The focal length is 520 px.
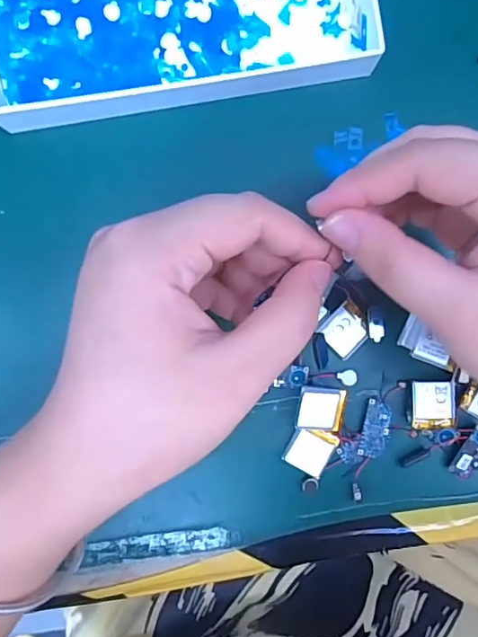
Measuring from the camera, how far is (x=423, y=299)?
16.6 cm

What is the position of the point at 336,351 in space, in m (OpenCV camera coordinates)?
(0.049, 0.016, 0.253)

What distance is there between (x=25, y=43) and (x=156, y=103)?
0.212 feet

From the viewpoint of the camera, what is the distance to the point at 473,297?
16.0 centimetres

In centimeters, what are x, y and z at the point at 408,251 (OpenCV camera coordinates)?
(5.6, -2.2, 16.6)

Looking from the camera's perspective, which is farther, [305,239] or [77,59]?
[77,59]

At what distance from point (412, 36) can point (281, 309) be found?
182mm

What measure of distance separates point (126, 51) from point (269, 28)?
0.07 meters

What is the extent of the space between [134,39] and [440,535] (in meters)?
0.29

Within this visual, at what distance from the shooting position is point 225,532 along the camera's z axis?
0.853 feet

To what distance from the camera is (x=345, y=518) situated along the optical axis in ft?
0.84

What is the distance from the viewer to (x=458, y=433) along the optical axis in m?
0.25

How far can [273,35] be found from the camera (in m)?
0.25

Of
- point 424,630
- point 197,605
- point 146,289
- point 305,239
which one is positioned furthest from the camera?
point 197,605

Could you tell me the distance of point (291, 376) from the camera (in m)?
0.26

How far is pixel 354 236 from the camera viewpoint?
0.565 ft

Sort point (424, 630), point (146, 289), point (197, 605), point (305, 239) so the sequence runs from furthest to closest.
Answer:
point (197, 605)
point (424, 630)
point (305, 239)
point (146, 289)

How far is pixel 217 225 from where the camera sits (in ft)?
0.54

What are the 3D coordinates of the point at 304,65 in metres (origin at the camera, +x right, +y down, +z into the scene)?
(0.032, -0.120, 0.245)

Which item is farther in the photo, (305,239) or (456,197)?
(305,239)

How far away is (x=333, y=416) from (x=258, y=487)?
53 millimetres

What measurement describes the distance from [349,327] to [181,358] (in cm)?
11.7

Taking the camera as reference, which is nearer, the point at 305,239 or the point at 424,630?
the point at 305,239
